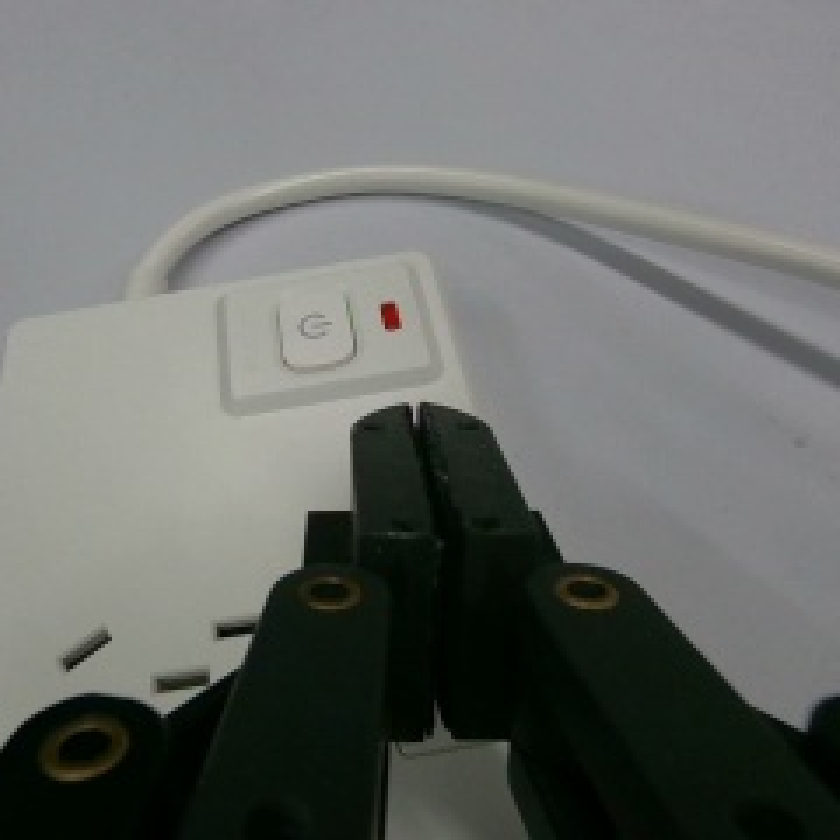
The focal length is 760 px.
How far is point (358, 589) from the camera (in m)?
0.071
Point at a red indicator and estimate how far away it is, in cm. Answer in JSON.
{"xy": [393, 316], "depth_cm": 13.7}
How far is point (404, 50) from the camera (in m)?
0.230
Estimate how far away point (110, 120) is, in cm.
22.5
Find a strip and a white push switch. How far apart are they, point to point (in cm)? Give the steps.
Strip: at (117, 509), depth ≈ 12.3 cm
White push switch: at (313, 330), depth ≈ 13.6 cm
Offset across the image ≈ 4.3 cm
Depth offset = 13.6 − 12.3 = 1.3 cm
Total distance = √(offset across the image² + depth offset²) = √(4.3² + 1.3²) = 4.5 cm
